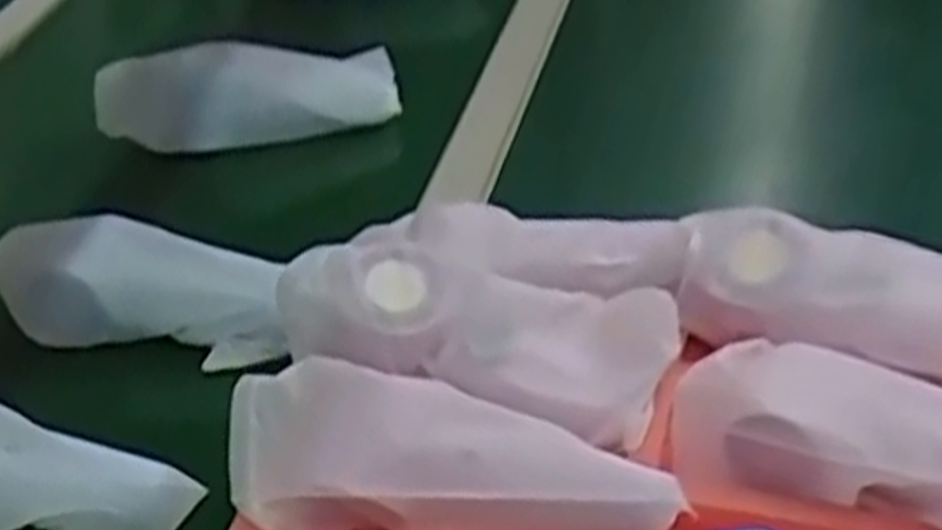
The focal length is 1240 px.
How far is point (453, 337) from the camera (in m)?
0.56
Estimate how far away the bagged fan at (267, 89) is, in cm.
89.3
